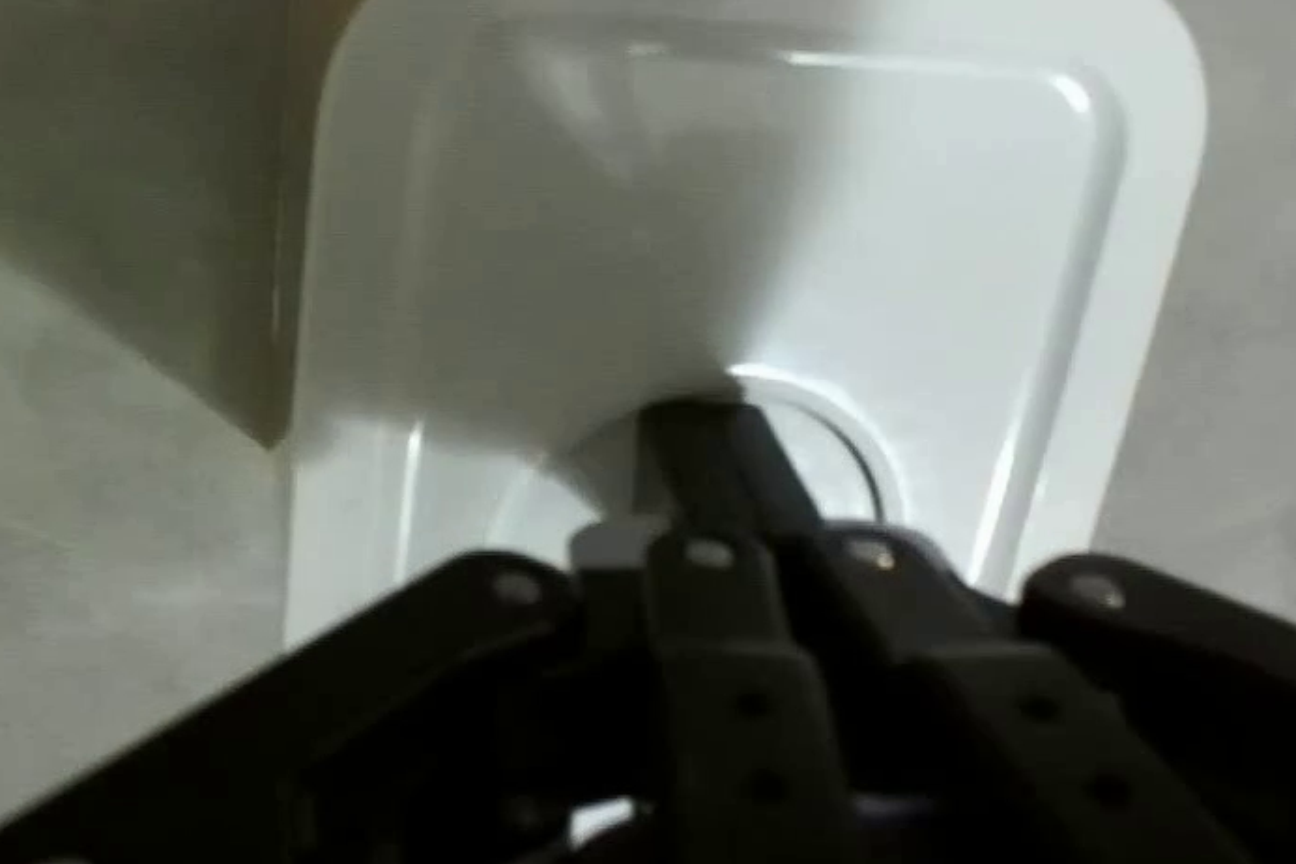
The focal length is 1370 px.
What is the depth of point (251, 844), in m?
0.090
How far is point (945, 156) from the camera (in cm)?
16.2
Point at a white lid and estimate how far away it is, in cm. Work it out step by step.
Pixel: (917, 204)
Edges: (304, 272), (1162, 295)
Apparent span = √((1162 − 304)² + (295 − 272)²) = 858 px
Real span ≈ 10.7 cm
Distance from the camera = focal length × real span / apparent span = 1370 × 10.7 / 858 = 17.1 cm
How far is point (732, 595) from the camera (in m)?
0.120
